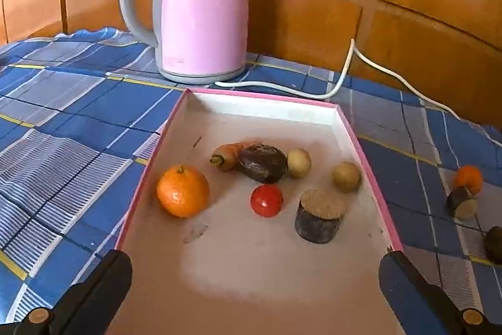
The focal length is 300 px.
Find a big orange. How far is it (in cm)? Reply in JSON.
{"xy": [182, 190], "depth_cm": 20.0}
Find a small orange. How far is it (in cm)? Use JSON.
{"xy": [468, 178], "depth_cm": 27.7}
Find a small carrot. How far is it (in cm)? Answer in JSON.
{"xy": [228, 155], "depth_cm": 25.4}
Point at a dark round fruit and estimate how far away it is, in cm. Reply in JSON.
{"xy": [501, 244], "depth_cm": 20.7}
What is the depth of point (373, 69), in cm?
49.2
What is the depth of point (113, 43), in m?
0.538
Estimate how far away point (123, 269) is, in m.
0.095
